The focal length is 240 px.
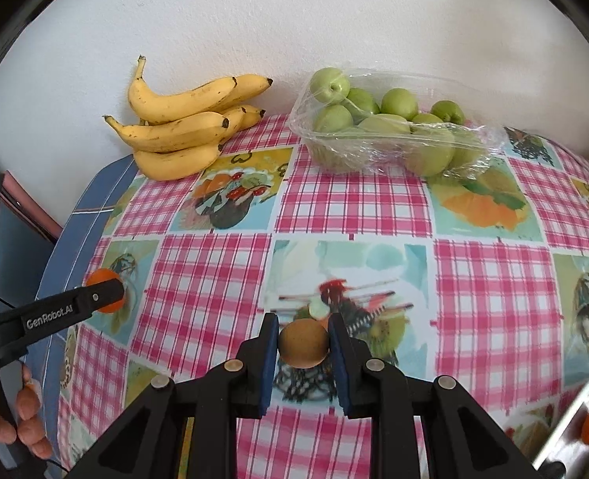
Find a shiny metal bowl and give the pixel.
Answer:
[568,425]

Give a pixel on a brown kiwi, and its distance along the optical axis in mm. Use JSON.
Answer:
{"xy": [304, 344], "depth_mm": 104}

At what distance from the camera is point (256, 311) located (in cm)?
16.3

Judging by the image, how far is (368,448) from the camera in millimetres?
96

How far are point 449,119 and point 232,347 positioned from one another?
0.941 feet

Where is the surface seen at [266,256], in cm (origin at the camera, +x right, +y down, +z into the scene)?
(-2.2, 1.3, 18.4)

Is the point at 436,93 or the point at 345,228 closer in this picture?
the point at 345,228

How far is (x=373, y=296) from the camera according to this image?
148mm

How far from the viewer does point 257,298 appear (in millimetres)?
168

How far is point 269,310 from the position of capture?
161 millimetres

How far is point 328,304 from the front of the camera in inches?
6.03

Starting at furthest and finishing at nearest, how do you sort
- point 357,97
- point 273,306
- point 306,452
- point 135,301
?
point 357,97
point 135,301
point 273,306
point 306,452

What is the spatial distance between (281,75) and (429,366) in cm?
33.7

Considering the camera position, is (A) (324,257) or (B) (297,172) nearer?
(A) (324,257)

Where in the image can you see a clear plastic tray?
(384, 122)

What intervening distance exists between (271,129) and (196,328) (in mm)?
249

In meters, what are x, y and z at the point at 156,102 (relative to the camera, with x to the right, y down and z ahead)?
(-0.174, -0.177, 0.231)

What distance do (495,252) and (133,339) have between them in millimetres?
319

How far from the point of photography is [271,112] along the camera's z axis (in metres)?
0.305

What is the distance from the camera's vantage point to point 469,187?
0.561 feet
